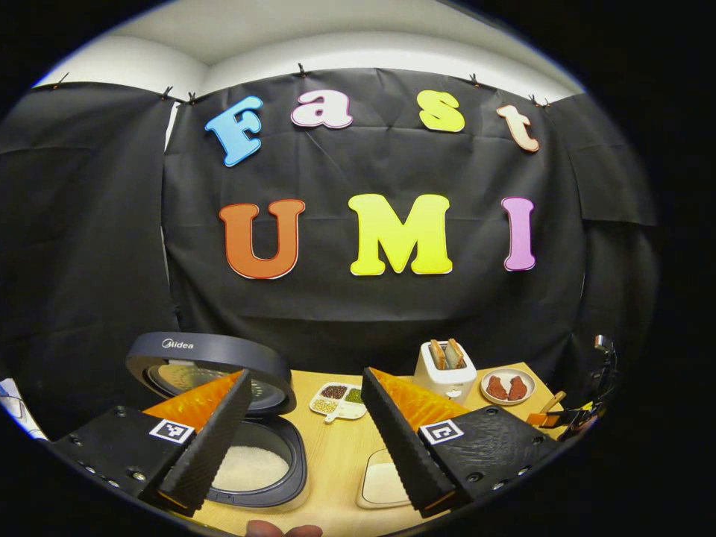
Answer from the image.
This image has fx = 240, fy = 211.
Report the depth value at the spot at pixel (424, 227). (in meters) 0.728 m
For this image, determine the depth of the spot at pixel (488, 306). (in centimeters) 72.4 cm
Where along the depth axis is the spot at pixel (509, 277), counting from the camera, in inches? 27.7 in
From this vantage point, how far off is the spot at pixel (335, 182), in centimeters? 70.7 cm
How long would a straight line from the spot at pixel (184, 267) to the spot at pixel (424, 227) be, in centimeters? 85.1 cm
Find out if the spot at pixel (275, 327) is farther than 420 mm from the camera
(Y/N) Y
